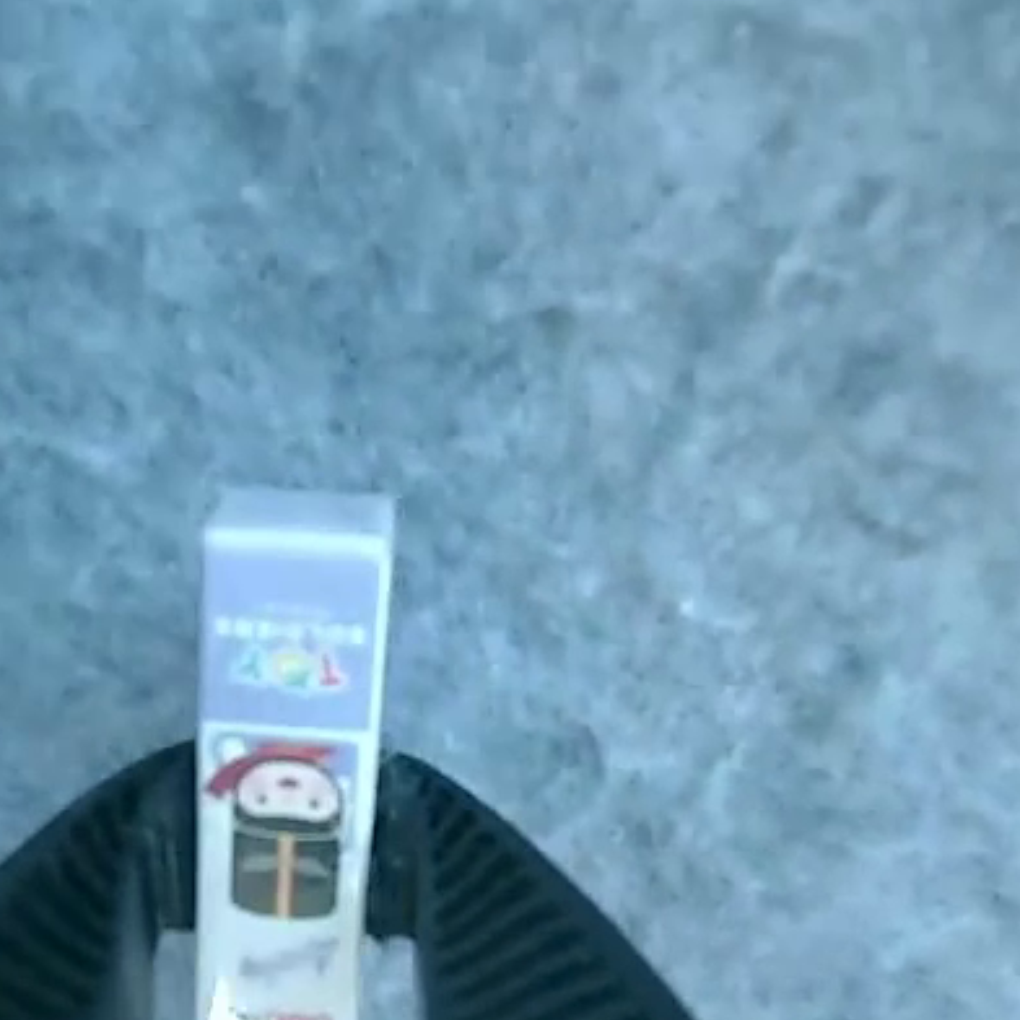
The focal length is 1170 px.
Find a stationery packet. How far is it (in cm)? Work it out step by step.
Position in the image: (297, 616)
Edges: (199, 796), (375, 806)
Span in the image = √((375 − 199)² + (806 − 796)²) = 176 px
True span ≈ 1.7 cm
Depth = focal length × true span / span in the image = 1170 × 1.7 / 176 = 11.3 cm
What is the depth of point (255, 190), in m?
0.13
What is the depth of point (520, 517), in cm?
13.7
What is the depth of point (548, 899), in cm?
10.1
